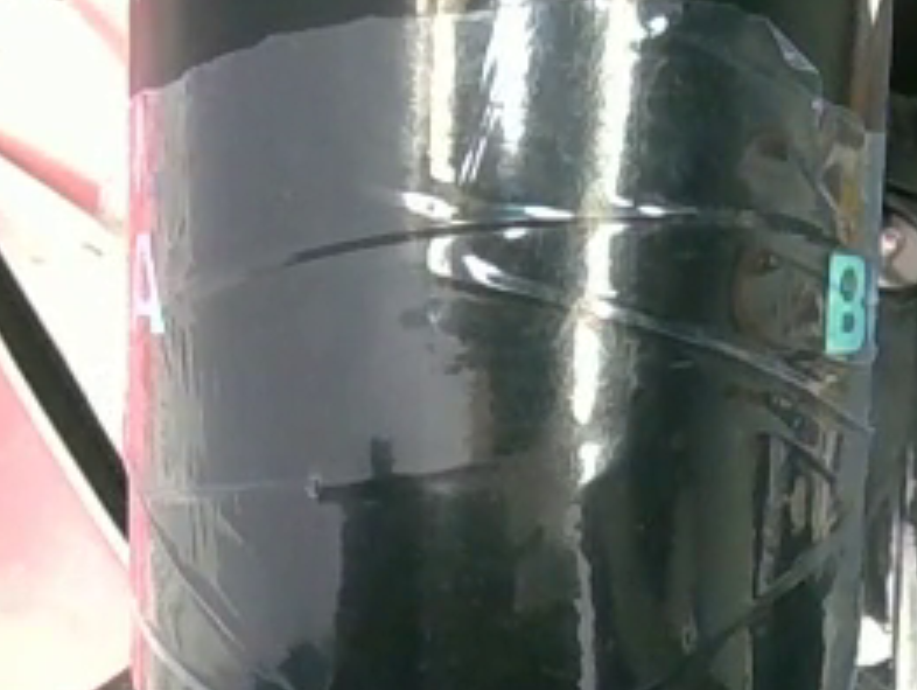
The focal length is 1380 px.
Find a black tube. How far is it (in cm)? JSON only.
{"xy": [512, 22], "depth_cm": 9.0}
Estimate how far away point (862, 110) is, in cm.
10.4
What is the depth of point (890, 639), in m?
0.38
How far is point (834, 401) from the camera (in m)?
0.10
